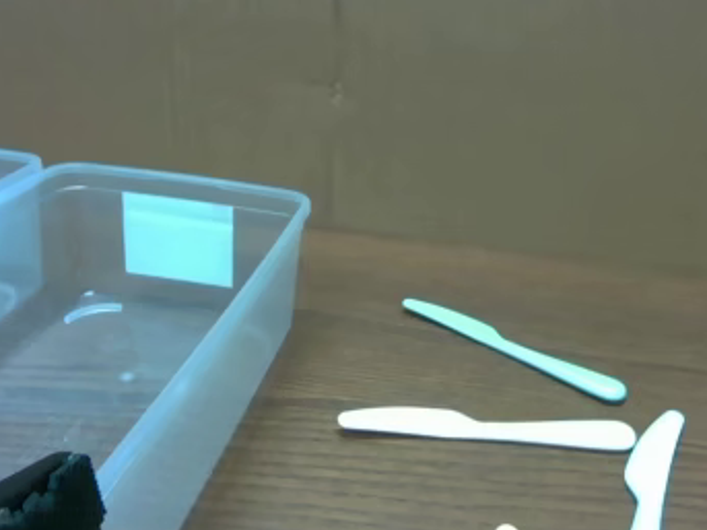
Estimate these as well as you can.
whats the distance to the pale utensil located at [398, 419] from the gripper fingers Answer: 31.0 centimeters.
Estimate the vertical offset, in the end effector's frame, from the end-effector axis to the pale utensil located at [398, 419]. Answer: 18.7 centimeters down.
